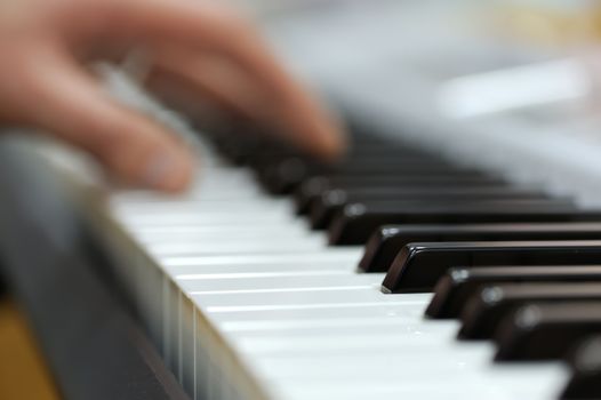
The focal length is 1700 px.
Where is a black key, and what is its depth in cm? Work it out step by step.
Location: (459, 206)
Edge pixels: (311, 215), (569, 201)
Size in pixels = sqrt((569 - 311)^2 + (215 - 201)^2) = 258 px
Physical size ≈ 8.5 cm
Depth = focal length * physical size / size in pixels = 1700 * 8.5 / 258 = 56.0 cm
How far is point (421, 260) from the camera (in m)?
0.459
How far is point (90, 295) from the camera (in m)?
0.556
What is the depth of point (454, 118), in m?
0.762
